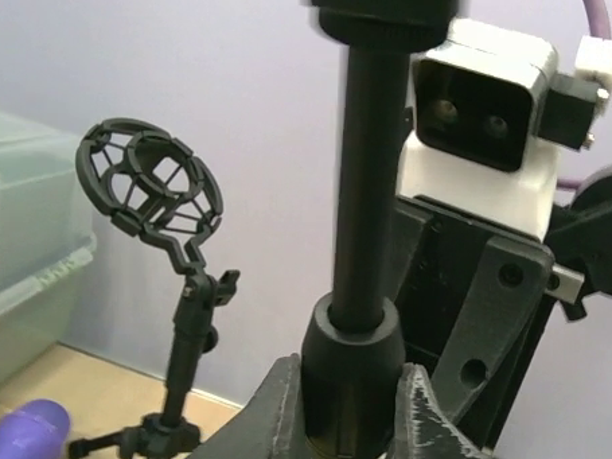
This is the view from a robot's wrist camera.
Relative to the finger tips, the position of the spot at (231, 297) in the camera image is higher.
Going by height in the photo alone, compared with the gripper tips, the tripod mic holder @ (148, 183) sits higher.
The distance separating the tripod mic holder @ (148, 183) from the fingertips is 25.5 centimeters.
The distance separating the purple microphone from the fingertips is 36.5 centimeters.
